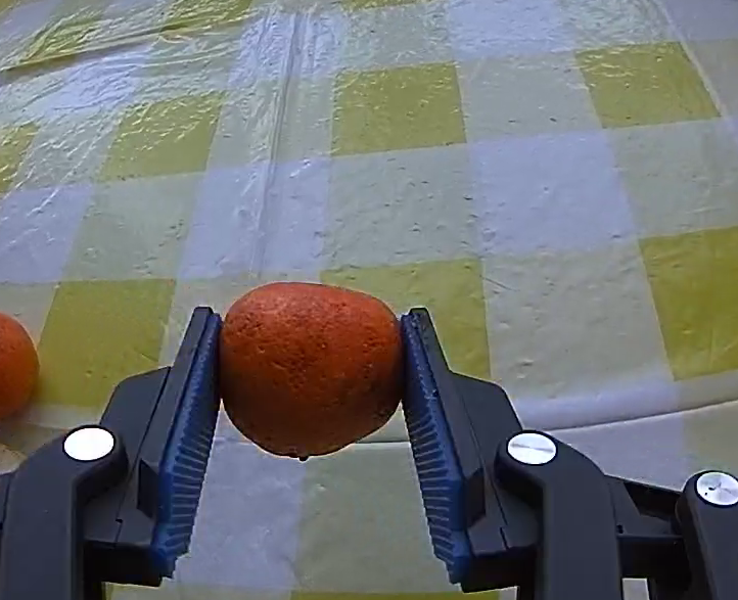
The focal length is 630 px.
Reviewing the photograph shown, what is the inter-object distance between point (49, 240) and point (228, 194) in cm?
8.7

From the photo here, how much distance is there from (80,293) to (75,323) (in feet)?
0.05

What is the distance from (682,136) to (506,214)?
0.280ft

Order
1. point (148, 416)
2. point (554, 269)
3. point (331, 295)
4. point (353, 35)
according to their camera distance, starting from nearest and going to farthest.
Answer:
point (148, 416), point (331, 295), point (554, 269), point (353, 35)

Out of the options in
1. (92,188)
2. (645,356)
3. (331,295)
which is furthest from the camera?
(92,188)

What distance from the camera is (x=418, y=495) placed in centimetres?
17.8

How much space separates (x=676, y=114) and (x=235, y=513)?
0.23 meters

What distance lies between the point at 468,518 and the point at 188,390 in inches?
1.82

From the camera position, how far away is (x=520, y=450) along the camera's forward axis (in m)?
0.08

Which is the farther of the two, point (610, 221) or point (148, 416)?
point (610, 221)

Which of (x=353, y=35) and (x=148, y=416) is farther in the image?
(x=353, y=35)

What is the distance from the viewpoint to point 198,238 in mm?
243

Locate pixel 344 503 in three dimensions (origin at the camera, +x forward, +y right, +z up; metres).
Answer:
(0.179, -0.006, -0.060)

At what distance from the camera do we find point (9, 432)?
20.6 centimetres

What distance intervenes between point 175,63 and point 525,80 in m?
0.19

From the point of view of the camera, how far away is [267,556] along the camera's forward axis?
174mm

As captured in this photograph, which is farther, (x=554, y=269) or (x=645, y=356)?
(x=554, y=269)

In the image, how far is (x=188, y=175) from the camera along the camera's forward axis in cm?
26.4

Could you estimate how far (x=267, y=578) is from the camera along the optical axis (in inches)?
6.68

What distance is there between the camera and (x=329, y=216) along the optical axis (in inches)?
9.41

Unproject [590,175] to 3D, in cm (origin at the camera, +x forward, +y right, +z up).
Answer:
(22.8, 8.6, 4.5)

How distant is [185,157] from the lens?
0.27m

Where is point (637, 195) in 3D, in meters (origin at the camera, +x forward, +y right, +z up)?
(0.219, 0.101, 0.035)
